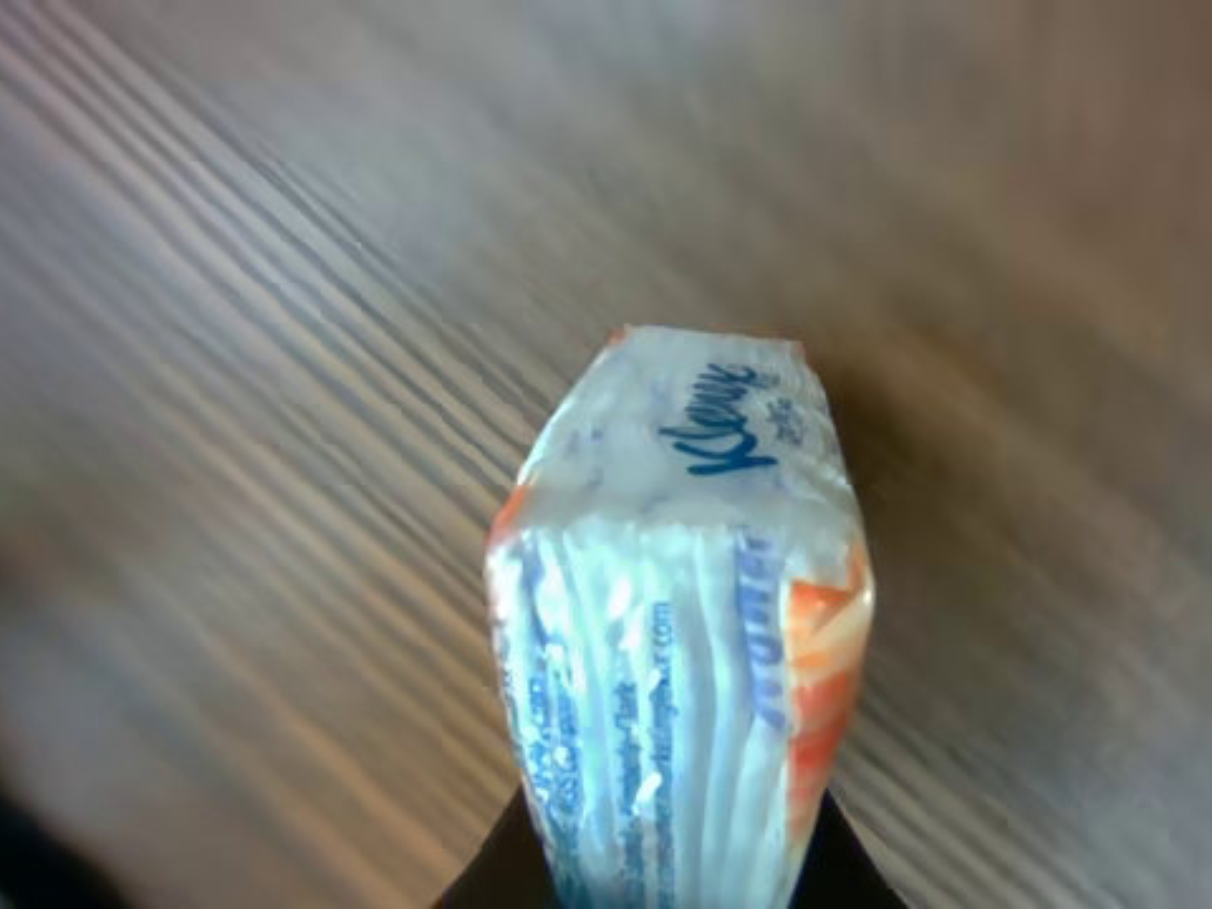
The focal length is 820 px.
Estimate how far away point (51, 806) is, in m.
0.237
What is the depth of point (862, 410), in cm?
11.0
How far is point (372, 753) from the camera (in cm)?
17.2
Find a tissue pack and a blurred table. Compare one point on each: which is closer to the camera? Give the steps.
Tissue pack: at (683, 607), depth ≈ 6.0 cm
Blurred table: at (1190, 301), depth ≈ 9.2 cm
Comparison: 6.0 < 9.2
Closer: tissue pack
